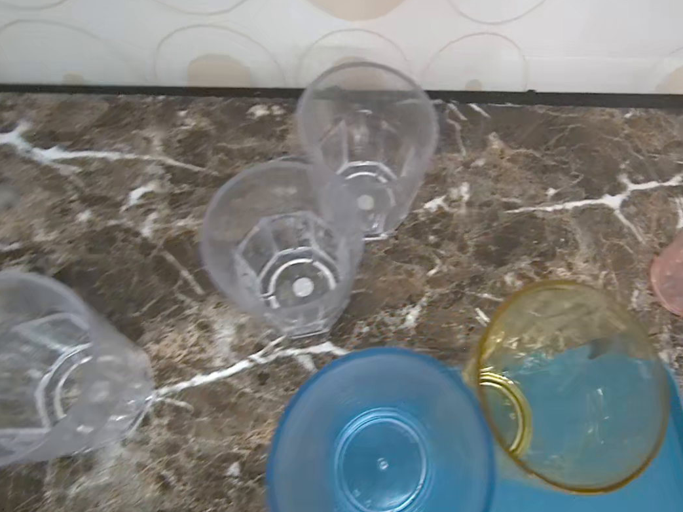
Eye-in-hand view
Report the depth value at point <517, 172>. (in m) 0.369 m
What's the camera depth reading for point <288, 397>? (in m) 0.306 m
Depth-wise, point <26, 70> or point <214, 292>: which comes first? Point <214, 292>
